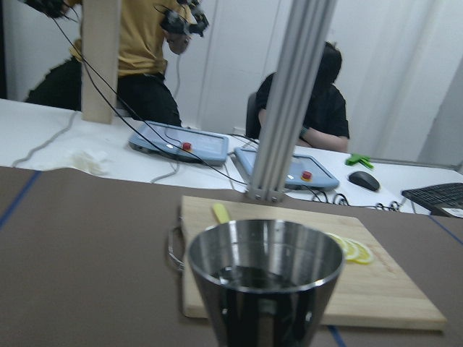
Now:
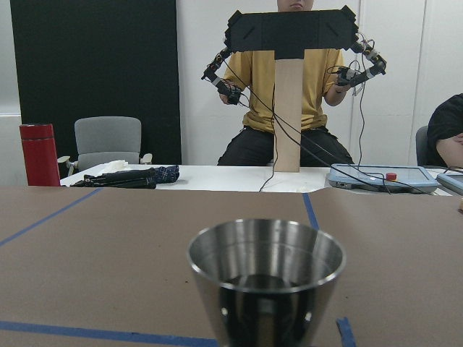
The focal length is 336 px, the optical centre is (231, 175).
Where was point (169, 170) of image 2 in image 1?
out of view
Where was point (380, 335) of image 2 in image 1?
out of view
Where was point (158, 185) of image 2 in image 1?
out of view
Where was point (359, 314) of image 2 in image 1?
out of view
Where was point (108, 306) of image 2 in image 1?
out of view
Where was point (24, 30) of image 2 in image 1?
out of view
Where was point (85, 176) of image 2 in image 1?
out of view
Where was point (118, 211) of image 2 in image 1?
out of view
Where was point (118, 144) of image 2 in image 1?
out of view
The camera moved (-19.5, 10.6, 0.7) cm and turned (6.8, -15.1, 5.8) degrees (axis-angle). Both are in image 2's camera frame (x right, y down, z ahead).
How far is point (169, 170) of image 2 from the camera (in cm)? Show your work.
Match in image 1: out of view, so can't triangulate
Estimated depth ≈ 109.5 cm
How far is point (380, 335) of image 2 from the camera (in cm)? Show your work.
Match in image 1: out of view, so can't triangulate
Estimated depth ≈ 26.1 cm
